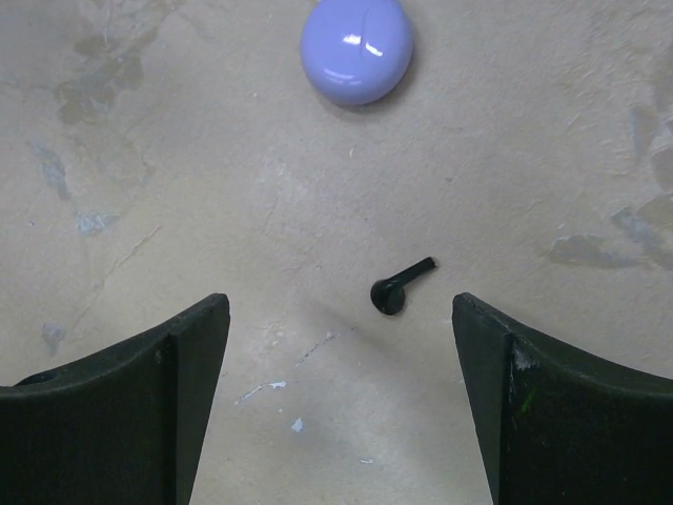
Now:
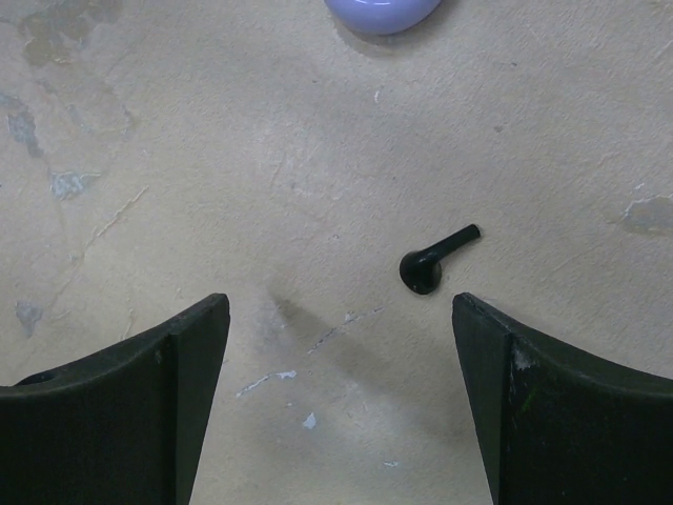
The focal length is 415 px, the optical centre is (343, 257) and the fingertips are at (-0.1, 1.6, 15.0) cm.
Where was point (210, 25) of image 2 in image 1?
[215, 93]
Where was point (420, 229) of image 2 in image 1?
[387, 261]
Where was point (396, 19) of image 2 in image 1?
[367, 91]
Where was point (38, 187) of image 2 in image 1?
[66, 225]
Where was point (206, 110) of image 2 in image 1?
[211, 162]
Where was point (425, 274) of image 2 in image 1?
[391, 298]
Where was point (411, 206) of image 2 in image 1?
[380, 242]
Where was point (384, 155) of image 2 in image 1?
[358, 200]
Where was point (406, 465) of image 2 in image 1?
[379, 462]
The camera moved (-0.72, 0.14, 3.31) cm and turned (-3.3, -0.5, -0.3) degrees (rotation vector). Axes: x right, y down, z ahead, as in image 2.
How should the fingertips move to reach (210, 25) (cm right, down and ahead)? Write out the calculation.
In image 1: (215, 93)
Lens distortion: small
Corrected for the turn = (215, 93) rotated by (3.3, 0.5, 0.3) degrees = (217, 64)
Shift in y = 64 - 25 = 39 px
Pixels from centre = 64 - 257 = -193 px
Depth = (focal length * move down - pixels from centre * move ahead) / shift = (415 * 0.14 - (-193) * 3.31) / 39 = (58.1 - (-638.83)) / 39 = 696.93 / 39 = 17.9 cm
Right of the camera ≈ -5.8 cm
Down from the camera ≈ -10.2 cm
Offset = (right, down, depth) - fingertips = (-5.8, -10.2, 17.9) - (-0.1, 1.6, 15.0) = (-5.7, -11.8, 2.9) cm
Would the fingertips close on that exact spot? no
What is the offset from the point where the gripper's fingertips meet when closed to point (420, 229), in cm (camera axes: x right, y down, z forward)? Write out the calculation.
In image 1: (387, 261)
Lens distortion: small
Corrected for the turn = (387, 261) rotated by (3.3, 0.5, 0.3) degrees = (391, 237)
Shift in x = 391 - 420 = -29 px
Pixels from centre = 391 - 343 = 48 px
Depth = (focal length * move right - pixels from centre * move ahead) / shift = (415 * (-0.72) - 48 * 3.31) / (-29) = (-298.8 - 158.88) / (-29) = -457.68 / (-29) = 15.8 cm
Right of the camera = (x - centre x) * depth / focal length = (420 - 343) * 15.8 / 415 = 2.9 cm
Down from the camera = (y - centre y) * depth / focal length = (229 - 257) * 15.8 / 415 = -1.1 cm
Offset = (right, down, depth) - fingertips = (2.9, -1.1, 15.8) - (-0.1, 1.6, 15.0) = (3.0, -2.7, 0.8) cm
Would the fingertips close on that exact spot? no
